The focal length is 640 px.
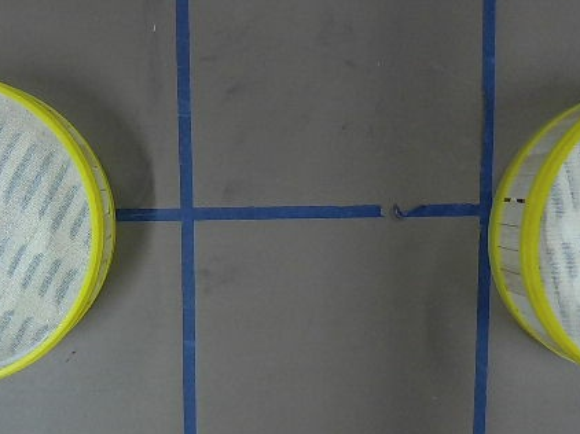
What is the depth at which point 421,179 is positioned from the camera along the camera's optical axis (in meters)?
0.516

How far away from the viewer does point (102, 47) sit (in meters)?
0.482

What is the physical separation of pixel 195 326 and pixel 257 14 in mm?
249

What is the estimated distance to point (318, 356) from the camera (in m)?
0.515

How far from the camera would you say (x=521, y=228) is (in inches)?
18.64

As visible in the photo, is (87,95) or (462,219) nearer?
(87,95)

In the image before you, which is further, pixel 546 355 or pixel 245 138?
pixel 546 355

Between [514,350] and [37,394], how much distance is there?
38.9cm

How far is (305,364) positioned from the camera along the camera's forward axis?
0.515 meters

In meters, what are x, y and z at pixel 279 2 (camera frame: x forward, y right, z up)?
(0.495, -0.008, 0.165)

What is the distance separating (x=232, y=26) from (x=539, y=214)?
265 millimetres

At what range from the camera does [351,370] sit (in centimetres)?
51.9

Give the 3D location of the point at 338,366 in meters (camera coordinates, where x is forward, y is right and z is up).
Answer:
(0.518, 0.039, -0.121)

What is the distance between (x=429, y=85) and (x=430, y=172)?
6.8 cm

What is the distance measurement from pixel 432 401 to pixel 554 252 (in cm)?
15.3

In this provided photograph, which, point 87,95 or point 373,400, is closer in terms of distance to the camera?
point 87,95

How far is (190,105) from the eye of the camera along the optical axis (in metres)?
0.492

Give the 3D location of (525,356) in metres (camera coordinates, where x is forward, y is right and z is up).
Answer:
(0.534, 0.193, -0.115)

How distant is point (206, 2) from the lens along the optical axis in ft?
1.604

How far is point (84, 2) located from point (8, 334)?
0.848ft

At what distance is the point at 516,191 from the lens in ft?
1.630
